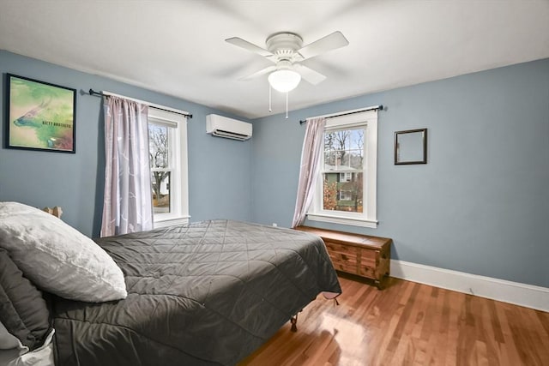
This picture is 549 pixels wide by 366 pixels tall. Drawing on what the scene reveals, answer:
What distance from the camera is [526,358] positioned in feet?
5.46

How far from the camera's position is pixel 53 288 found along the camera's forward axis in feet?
3.05

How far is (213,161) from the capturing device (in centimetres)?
388

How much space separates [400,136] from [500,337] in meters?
2.11

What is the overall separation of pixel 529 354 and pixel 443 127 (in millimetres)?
2114

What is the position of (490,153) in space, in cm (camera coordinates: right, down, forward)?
(224, -30, 247)

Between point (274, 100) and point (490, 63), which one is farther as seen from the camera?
point (274, 100)

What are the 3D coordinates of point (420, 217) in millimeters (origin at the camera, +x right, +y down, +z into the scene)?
(1756, 412, 2865)

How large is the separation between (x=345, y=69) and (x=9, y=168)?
3274 millimetres

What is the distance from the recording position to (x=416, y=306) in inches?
92.7

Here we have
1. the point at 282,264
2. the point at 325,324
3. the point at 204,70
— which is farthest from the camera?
the point at 204,70

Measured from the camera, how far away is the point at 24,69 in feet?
7.13

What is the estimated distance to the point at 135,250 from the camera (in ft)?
5.70

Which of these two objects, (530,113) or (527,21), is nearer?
(527,21)

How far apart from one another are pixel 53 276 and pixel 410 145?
3314mm

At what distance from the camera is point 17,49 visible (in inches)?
81.5

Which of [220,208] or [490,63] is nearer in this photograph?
[490,63]

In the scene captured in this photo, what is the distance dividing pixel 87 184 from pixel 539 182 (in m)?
4.51

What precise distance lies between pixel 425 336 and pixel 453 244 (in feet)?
4.05

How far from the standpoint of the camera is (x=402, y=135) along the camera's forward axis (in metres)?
2.96

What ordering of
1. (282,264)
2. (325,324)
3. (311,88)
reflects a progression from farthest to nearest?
(311,88)
(325,324)
(282,264)

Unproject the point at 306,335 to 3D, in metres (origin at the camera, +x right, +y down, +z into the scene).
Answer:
(0.26, 1.23, 1.92)

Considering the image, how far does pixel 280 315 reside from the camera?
61.5 inches
